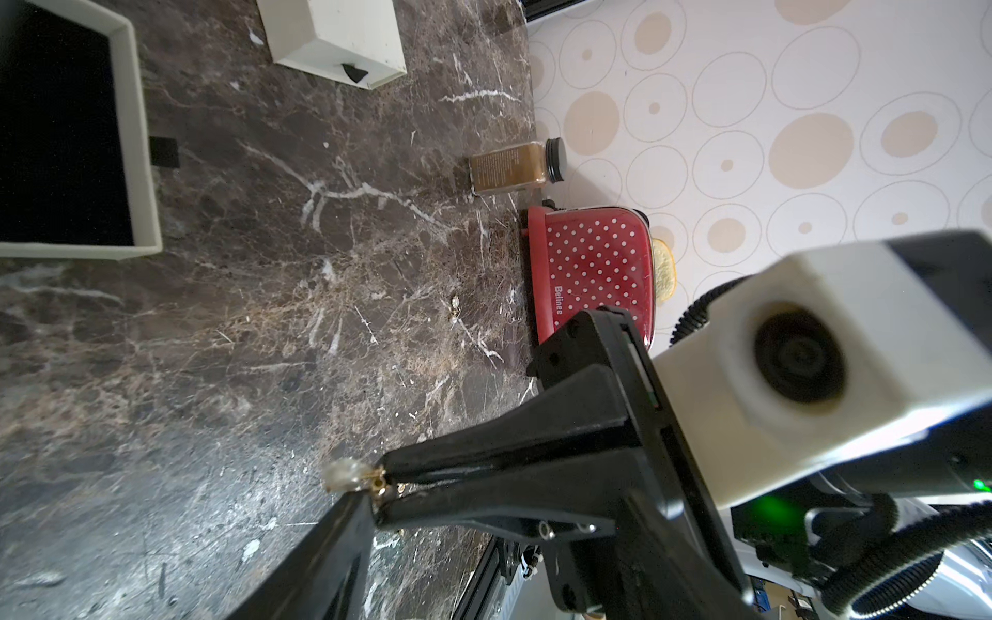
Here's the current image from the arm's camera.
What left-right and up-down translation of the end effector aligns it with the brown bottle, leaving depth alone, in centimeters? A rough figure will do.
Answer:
right by 4; up by 5
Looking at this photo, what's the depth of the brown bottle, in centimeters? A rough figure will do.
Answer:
38
